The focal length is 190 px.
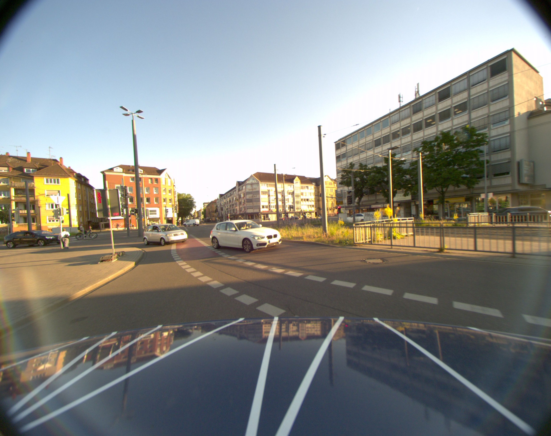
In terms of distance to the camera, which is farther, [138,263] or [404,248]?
[138,263]

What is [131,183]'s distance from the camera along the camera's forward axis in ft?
195

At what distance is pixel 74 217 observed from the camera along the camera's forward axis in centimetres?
5279

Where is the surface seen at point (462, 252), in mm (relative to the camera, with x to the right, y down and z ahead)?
(5593, 971, 5805)

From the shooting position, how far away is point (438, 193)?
29728 millimetres

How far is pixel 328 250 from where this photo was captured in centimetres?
785

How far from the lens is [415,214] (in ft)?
107

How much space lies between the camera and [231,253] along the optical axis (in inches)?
364

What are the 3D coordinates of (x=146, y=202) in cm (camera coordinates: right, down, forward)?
(-4144, -573, 6155)

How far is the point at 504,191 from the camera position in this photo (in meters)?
23.6

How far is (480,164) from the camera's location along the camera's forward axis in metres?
23.0

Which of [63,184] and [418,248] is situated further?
[63,184]

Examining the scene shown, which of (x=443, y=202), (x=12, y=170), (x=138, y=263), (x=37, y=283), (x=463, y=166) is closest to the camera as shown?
(x=37, y=283)

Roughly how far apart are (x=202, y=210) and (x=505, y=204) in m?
78.8

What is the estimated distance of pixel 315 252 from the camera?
759 centimetres

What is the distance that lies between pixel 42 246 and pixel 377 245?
27218 millimetres

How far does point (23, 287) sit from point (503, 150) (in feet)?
148

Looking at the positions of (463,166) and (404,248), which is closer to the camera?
(404,248)

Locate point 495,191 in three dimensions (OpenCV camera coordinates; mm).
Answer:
(27554, -3566, 24357)

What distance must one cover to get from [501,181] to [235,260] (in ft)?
112

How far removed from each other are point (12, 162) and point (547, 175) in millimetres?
106825

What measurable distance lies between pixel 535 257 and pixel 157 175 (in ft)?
249

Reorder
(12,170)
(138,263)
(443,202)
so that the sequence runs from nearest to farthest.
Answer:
(138,263)
(443,202)
(12,170)
